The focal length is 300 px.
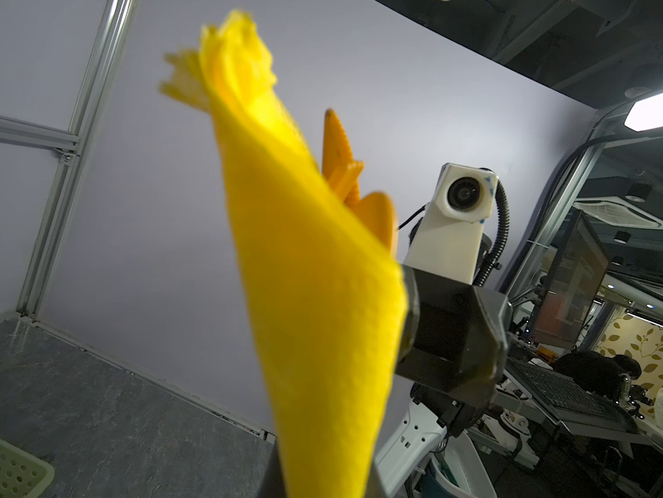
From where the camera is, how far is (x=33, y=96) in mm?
522

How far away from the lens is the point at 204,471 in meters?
0.55

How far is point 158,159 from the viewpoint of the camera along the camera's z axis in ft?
2.16

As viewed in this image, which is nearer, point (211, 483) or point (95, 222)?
point (211, 483)

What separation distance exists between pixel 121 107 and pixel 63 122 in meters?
0.12

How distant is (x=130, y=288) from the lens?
0.69m

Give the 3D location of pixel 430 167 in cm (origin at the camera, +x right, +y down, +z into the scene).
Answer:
(22.2, -17.4, 69.1)

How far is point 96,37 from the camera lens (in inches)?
23.47

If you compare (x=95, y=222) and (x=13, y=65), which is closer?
(x=13, y=65)

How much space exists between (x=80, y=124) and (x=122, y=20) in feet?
0.75

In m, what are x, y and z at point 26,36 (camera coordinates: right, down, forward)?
(-0.524, -0.341, 0.473)

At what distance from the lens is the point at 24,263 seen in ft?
2.12

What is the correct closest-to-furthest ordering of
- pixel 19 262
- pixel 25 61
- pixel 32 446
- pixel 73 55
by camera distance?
1. pixel 32 446
2. pixel 25 61
3. pixel 73 55
4. pixel 19 262

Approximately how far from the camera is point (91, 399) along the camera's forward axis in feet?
1.84

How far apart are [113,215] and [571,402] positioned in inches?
42.88

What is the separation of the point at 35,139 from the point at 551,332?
42.45 inches

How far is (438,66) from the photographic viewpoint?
26.17 inches
